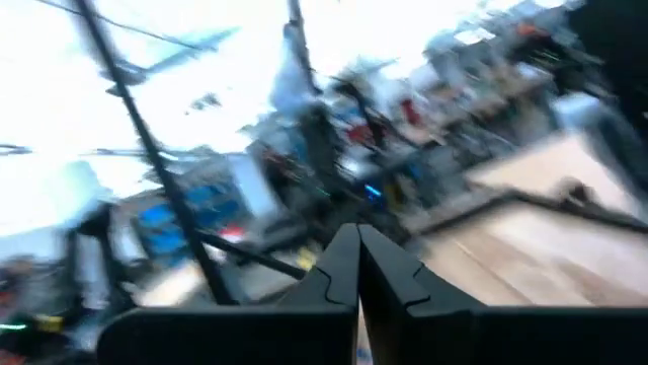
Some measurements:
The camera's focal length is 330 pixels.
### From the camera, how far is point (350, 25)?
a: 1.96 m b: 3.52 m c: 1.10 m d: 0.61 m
b

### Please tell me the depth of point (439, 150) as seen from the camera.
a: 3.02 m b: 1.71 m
a

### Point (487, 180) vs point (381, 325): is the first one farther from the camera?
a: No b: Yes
b

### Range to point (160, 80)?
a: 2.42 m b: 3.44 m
b

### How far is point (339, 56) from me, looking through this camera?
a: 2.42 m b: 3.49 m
b

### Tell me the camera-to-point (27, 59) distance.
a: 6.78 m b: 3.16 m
b

